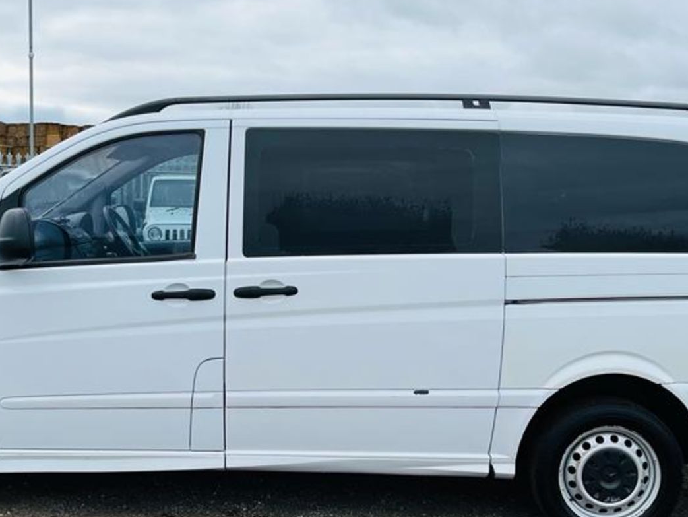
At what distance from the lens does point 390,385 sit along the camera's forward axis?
4308mm

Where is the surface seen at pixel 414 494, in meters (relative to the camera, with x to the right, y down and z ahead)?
(0.38, 1.27, 5.06)

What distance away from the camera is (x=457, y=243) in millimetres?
4326

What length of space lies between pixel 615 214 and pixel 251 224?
1.67 m

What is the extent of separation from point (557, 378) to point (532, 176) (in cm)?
93

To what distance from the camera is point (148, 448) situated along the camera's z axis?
4.37 m

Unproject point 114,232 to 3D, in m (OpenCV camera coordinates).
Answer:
(-1.07, -0.12, 4.36)

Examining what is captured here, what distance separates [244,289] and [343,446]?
34.1 inches

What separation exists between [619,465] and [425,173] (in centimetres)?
162

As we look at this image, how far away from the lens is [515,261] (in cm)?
431

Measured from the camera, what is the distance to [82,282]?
169 inches

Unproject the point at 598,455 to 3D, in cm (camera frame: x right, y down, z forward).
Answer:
(118, 91, 440)

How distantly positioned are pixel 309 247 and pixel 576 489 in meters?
1.69

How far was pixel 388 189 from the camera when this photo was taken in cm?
434

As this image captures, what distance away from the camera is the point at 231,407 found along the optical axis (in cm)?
432

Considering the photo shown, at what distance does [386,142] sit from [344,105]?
12.5 inches

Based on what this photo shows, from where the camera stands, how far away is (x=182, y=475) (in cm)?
522

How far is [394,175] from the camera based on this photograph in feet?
14.3
